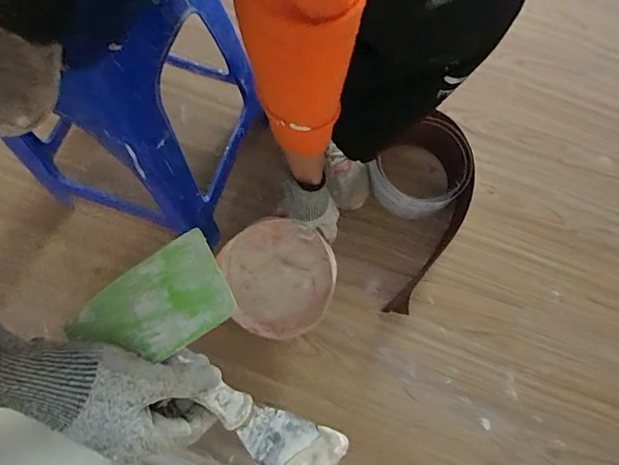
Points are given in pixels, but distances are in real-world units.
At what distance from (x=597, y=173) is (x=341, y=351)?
695 millimetres

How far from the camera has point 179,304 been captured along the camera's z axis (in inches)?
13.60

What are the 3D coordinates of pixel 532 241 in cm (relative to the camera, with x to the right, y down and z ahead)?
(47.2, 1.9, 92.1)

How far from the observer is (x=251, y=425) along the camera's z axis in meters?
0.375

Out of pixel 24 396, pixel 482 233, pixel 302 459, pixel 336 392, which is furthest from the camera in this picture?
pixel 482 233

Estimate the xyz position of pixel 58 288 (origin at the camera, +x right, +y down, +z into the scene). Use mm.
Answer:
(-479, 107, 829)

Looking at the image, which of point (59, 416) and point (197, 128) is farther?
point (197, 128)

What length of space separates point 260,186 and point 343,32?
0.601 m

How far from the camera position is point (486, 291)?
0.881m

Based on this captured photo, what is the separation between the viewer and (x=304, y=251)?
0.777m

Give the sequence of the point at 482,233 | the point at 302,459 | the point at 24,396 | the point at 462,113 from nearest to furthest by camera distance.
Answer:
the point at 24,396
the point at 302,459
the point at 482,233
the point at 462,113

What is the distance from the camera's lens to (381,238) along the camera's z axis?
0.886 metres

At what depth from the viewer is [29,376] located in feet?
0.968

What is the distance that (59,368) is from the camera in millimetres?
304

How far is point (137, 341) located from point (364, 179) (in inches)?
24.50

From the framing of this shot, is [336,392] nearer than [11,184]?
Yes

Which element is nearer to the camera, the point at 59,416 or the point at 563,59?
the point at 59,416

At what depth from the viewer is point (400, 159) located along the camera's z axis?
95.0 cm

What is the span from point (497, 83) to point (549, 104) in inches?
5.05

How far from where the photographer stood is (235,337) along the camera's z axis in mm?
830

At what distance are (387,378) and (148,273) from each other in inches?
23.64

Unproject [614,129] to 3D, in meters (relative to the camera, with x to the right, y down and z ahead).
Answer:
(0.705, -0.238, 1.004)

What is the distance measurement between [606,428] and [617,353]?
0.482ft
